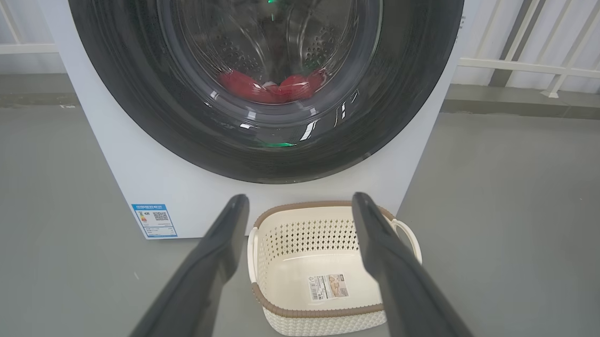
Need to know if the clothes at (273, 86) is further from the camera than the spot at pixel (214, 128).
Yes
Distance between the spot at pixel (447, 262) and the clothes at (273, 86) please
58.8 cm
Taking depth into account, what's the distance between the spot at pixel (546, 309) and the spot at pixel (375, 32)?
69.3 cm
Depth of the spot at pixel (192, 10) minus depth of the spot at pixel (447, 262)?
-22.4 cm
